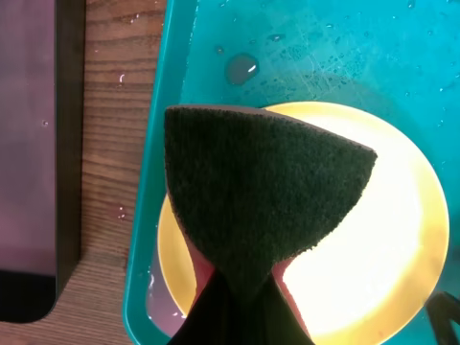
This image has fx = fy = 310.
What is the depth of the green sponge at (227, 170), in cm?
8.0
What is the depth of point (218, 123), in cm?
7.7
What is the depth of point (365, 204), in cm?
21.2
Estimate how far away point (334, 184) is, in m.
0.080
